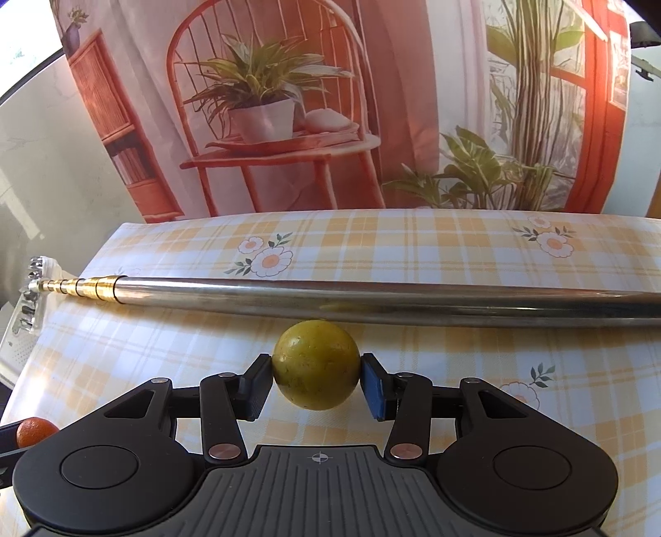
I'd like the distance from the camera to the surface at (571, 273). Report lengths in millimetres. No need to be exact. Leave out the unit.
196

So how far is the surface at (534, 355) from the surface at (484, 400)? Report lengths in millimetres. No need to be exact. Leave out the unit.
127

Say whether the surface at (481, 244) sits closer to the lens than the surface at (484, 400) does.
Nope

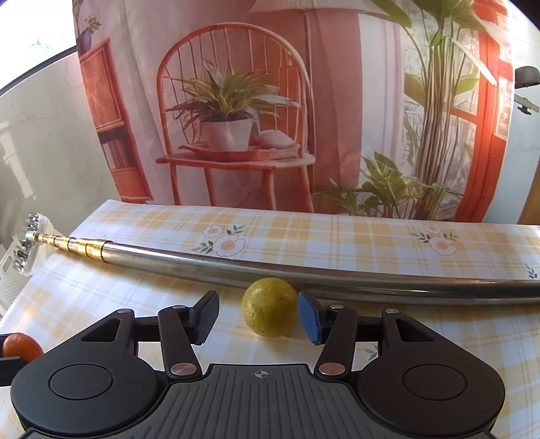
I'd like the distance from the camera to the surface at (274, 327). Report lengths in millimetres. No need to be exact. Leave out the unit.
182

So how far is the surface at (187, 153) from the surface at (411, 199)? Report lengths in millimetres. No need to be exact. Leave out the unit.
612

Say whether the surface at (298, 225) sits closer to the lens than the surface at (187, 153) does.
Yep

